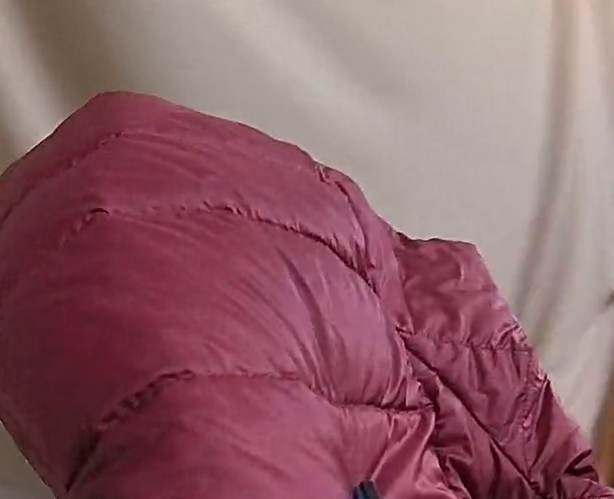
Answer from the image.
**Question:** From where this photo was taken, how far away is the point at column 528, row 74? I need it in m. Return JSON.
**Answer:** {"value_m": 0.650}

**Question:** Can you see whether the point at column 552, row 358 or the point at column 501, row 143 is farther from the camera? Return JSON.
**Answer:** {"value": "point at column 552, row 358"}

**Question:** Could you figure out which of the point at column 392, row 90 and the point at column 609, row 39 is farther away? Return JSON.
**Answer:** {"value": "point at column 609, row 39"}

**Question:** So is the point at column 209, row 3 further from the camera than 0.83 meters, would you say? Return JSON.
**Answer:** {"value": false}

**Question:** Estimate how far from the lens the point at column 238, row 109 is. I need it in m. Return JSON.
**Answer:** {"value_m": 0.435}

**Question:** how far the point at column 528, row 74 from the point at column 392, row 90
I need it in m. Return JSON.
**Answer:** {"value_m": 0.264}

